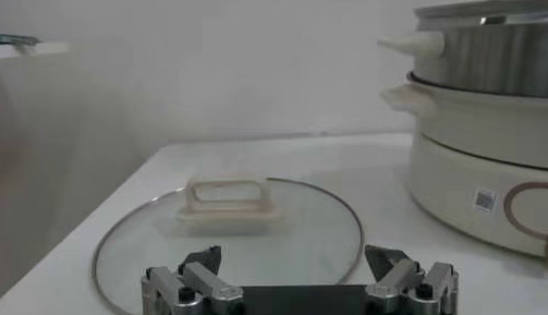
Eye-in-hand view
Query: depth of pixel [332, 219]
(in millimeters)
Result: The camera is 409 mm from pixel [332, 219].
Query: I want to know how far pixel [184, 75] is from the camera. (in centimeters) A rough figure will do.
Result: It's roughly 70 cm from the lens.
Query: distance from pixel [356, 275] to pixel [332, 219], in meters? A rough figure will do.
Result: Around 0.10 m, point to point.
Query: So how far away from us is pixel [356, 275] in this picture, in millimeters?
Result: 319 mm or so.
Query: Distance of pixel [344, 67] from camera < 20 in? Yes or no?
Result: no
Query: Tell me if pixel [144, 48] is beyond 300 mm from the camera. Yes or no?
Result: yes
